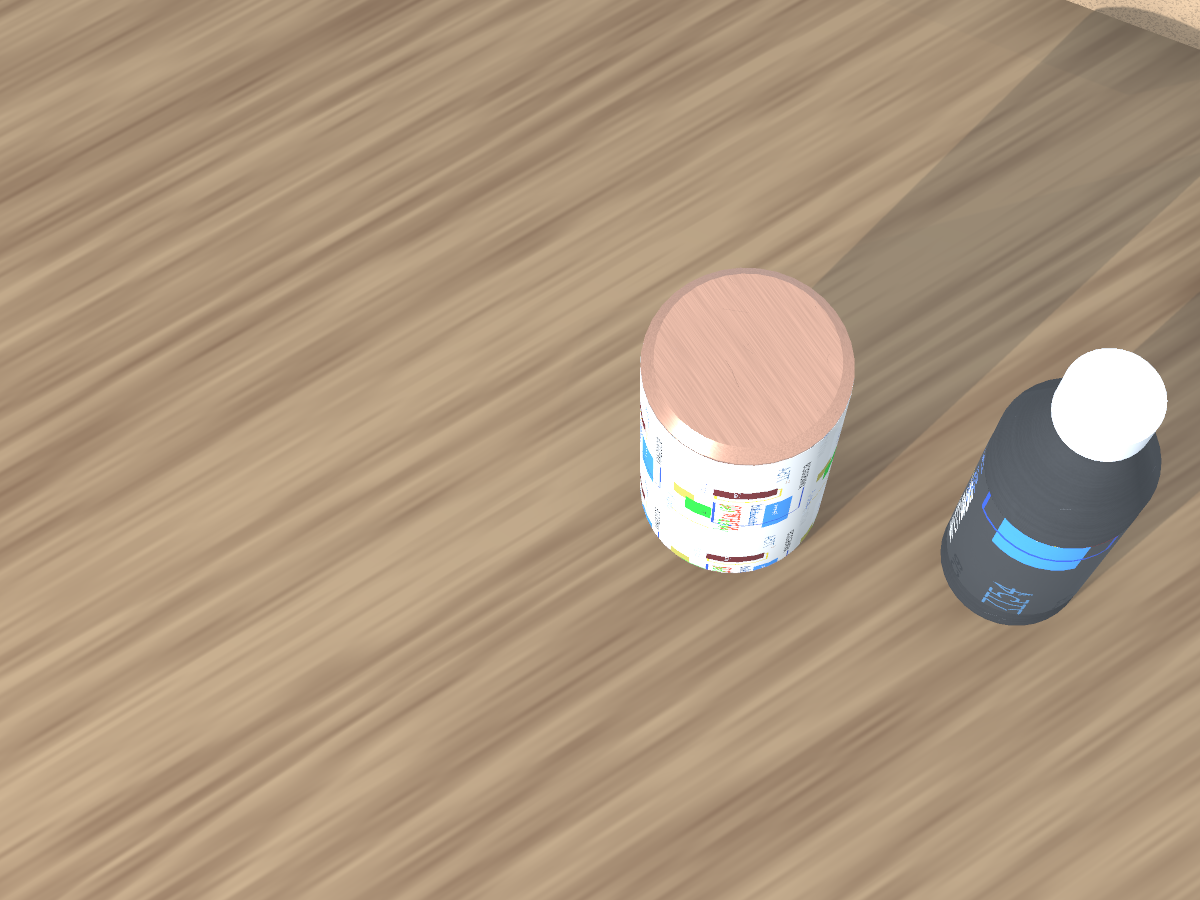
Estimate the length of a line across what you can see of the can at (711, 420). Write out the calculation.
Real size ≈ 6.4 cm
Edge pixels: (640, 420), (843, 420)
Apparent size = 843 - 640 = 203 px
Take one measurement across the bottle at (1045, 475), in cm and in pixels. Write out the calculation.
Real size ≈ 4.9 cm
Edge pixels: (992, 434), (1121, 534)
Apparent size = sqrt((1121 - 992)^2 + (534 - 434)^2) = 163 px
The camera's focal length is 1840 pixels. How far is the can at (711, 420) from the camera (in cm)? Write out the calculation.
Distance from the camera = focal length * real size / apparent size = 1840 * 6.4 / 203 = 58.0 cm
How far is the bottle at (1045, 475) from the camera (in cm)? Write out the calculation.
Distance from the camera = focal length * real size / apparent size = 1840 * 4.9 / 163 = 55.3 cm
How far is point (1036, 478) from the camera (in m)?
0.551
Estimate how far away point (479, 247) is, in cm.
71.6
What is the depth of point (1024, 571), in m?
0.601
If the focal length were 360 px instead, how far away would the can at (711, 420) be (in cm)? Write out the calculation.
Distance from the camera = focal length * real size / apparent size = 360 * 6.4 / 203 = 11.3 cm
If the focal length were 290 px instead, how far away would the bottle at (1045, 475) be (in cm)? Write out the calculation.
Distance from the camera = focal length * real size / apparent size = 290 * 4.9 / 163 = 8.7 cm
